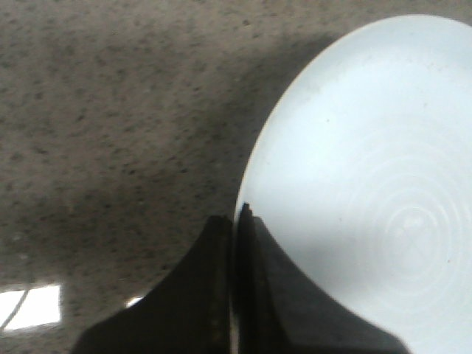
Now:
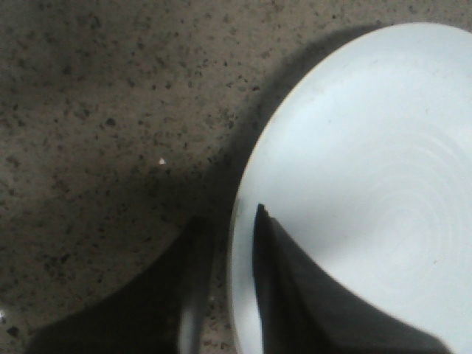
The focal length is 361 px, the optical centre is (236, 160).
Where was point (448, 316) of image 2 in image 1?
out of view
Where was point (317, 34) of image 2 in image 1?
out of view
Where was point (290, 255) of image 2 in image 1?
on the gripper
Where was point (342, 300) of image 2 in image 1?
on the gripper
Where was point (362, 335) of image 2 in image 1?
on the gripper
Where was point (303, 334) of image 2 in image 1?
on the gripper
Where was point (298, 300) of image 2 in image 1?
on the gripper
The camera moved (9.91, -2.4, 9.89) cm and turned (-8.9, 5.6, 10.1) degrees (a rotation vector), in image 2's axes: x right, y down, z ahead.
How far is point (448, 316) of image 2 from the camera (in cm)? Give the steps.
Match in image 1: out of view, so can't triangulate
Depth by eye ≈ 17.4 cm
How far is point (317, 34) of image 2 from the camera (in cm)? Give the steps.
Match in image 1: out of view, so can't triangulate
Depth by eye ≈ 15.2 cm
